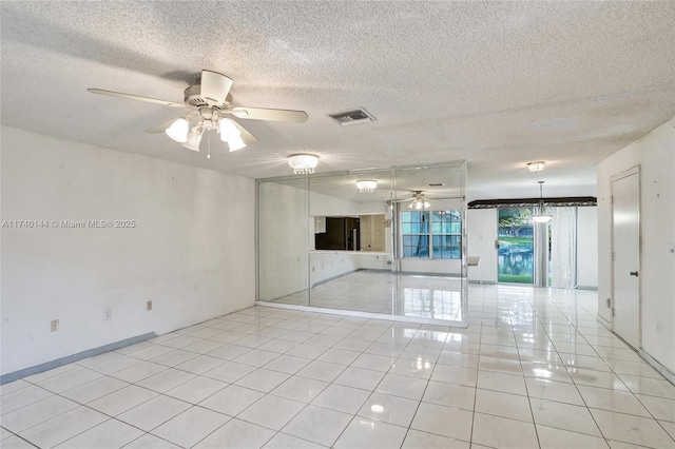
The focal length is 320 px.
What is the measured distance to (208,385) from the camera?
281 centimetres

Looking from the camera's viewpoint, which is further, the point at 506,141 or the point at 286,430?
the point at 506,141

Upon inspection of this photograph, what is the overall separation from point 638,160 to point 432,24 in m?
3.36

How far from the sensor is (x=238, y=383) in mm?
2844

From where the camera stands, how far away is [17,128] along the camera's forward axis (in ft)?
9.61

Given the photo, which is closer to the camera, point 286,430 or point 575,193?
point 286,430

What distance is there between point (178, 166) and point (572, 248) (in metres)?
8.13

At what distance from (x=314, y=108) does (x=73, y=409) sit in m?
2.95

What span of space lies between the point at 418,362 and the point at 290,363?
130 centimetres

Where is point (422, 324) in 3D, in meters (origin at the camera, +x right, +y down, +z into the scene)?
(1.22, 1.43, 4.60)

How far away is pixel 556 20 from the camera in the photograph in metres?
1.44

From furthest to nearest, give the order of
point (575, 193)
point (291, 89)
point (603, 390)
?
point (575, 193) > point (603, 390) > point (291, 89)

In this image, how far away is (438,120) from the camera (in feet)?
9.10

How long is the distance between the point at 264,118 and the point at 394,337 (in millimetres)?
3111

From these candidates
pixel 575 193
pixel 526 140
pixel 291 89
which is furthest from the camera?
pixel 575 193

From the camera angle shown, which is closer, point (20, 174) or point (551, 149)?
point (20, 174)

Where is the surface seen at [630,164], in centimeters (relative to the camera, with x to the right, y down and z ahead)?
(328, -67, 360)

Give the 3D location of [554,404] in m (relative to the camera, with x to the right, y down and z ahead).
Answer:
(1.65, 1.37, 2.45)

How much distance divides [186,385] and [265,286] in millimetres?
3136

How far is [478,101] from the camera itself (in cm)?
236

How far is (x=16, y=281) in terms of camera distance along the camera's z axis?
2936 mm

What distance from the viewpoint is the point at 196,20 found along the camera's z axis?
4.72ft

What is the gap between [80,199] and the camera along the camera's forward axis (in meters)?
3.39
